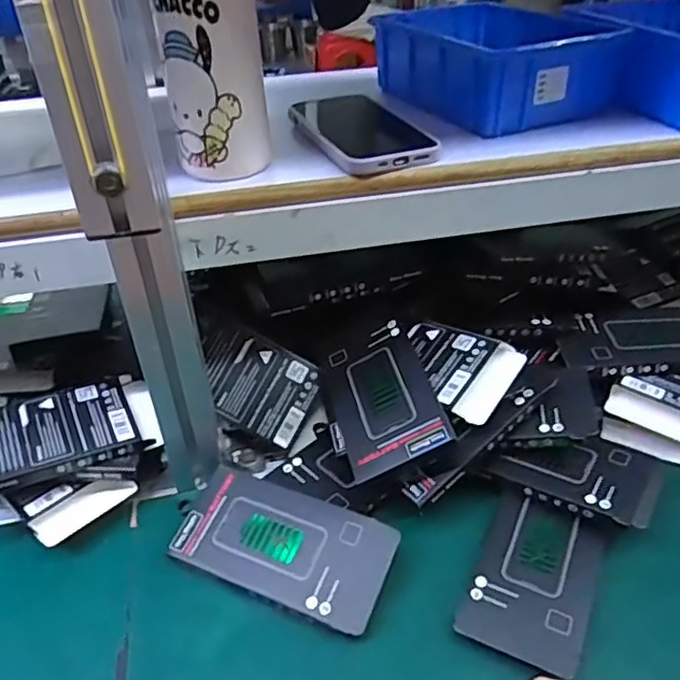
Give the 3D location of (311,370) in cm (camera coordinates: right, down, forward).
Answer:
(-2.4, 2.6, 54.2)

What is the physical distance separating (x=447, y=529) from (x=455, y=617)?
0.201 ft

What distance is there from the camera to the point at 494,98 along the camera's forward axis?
469 mm

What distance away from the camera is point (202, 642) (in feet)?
1.344

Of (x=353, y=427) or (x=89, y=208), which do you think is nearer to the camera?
(x=89, y=208)

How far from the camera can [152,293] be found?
0.410m

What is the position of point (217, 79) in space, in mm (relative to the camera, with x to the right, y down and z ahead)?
(-77, -163, 397)

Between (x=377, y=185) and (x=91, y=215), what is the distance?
0.195 metres

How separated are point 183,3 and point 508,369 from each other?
13.15 inches

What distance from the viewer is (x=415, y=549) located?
0.443 m

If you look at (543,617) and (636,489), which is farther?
(636,489)

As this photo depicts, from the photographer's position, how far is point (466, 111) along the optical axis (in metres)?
0.493

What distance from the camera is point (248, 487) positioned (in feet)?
1.571

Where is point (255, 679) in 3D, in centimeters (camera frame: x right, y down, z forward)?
(-5.2, 21.0, 39.3)

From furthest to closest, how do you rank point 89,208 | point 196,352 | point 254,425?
point 254,425 → point 196,352 → point 89,208

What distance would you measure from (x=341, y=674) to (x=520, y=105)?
1.363 ft

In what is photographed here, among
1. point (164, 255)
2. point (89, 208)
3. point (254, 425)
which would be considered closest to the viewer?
point (89, 208)

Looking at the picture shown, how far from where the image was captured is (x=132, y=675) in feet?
1.301

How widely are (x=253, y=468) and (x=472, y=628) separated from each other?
0.702ft

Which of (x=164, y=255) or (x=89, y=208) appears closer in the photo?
(x=89, y=208)

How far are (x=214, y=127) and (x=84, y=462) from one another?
0.261m

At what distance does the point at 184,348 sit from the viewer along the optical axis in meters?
0.439

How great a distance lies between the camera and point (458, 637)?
40.2cm
